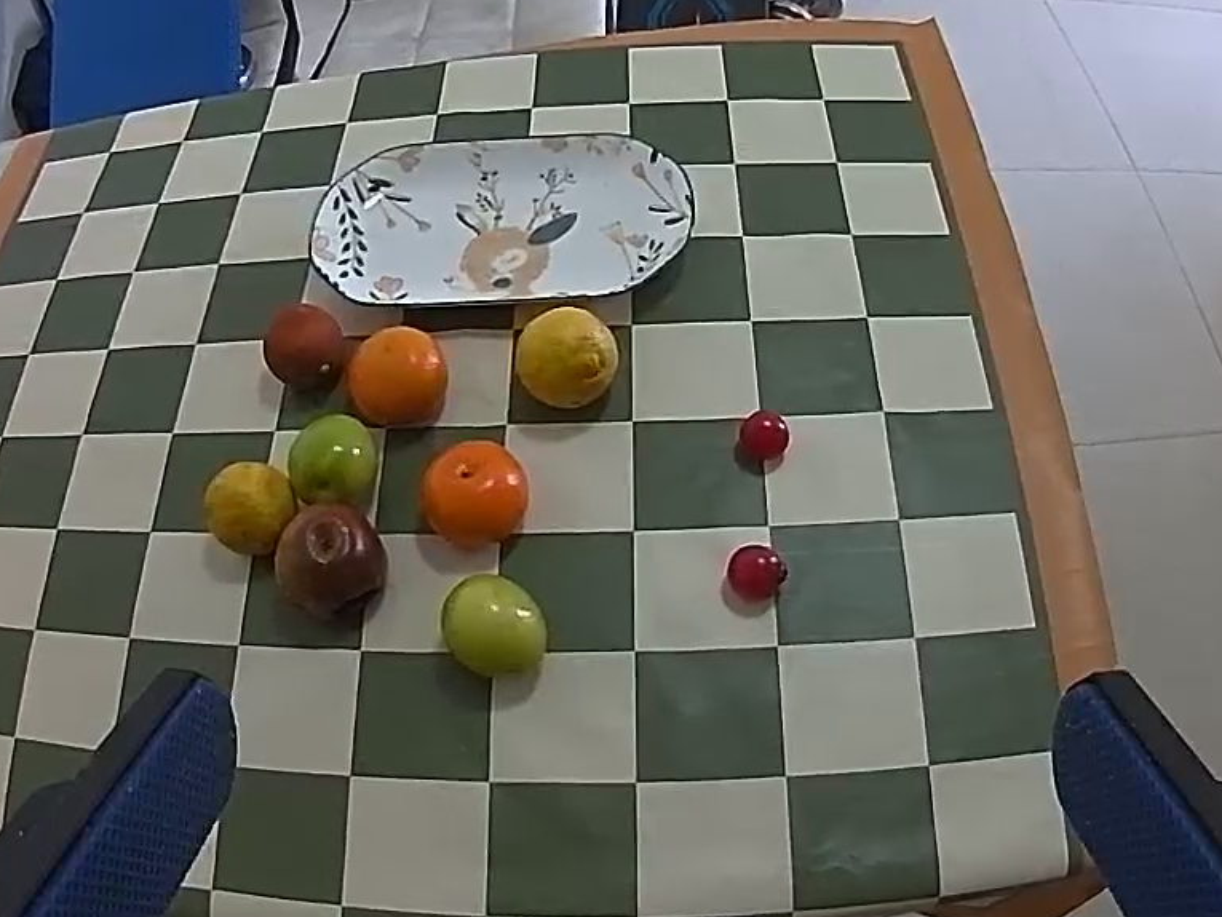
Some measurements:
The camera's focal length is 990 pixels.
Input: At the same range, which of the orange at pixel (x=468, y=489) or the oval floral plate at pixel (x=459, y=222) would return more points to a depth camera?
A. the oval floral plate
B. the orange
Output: A.
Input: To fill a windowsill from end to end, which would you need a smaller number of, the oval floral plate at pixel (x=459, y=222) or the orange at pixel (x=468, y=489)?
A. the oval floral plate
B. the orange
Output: A.
